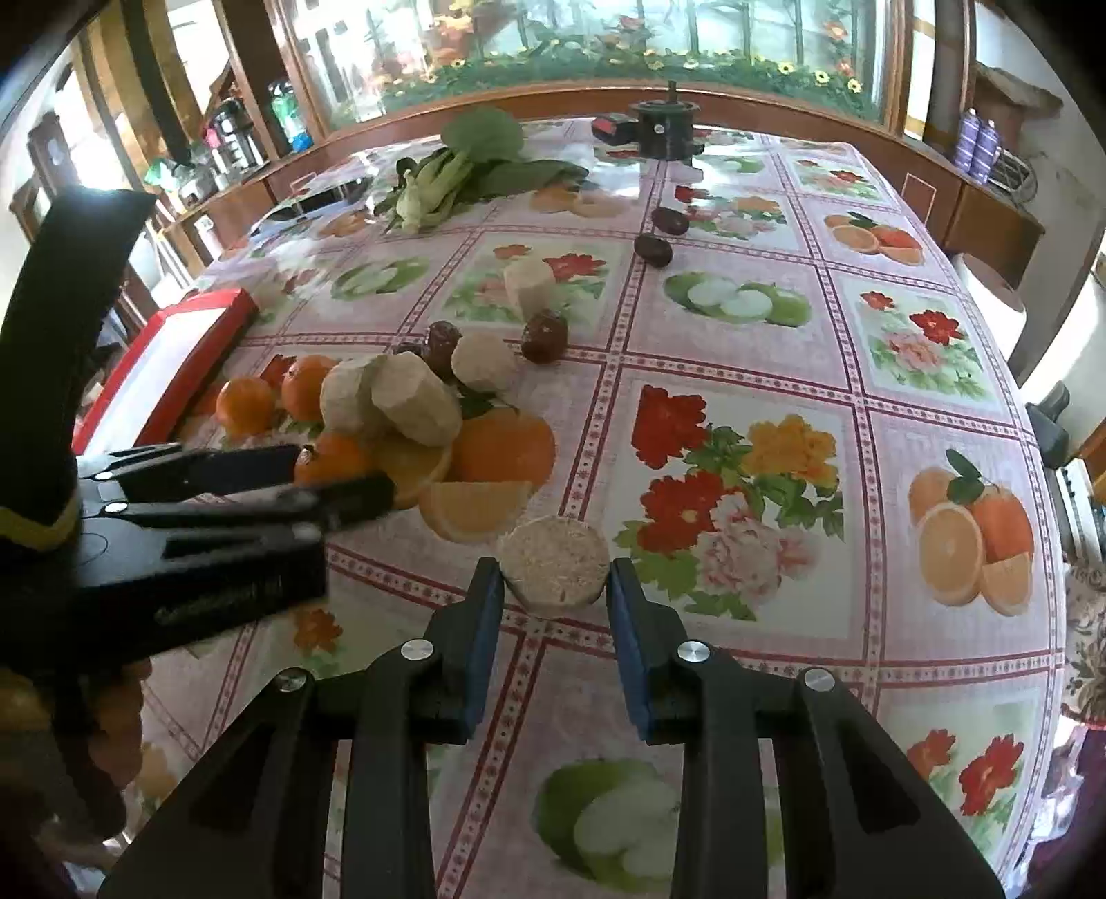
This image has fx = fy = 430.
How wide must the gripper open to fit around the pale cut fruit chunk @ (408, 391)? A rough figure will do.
3 cm
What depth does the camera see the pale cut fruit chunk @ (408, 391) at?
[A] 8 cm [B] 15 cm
[B] 15 cm
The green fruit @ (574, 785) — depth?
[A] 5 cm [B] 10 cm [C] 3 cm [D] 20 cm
[B] 10 cm
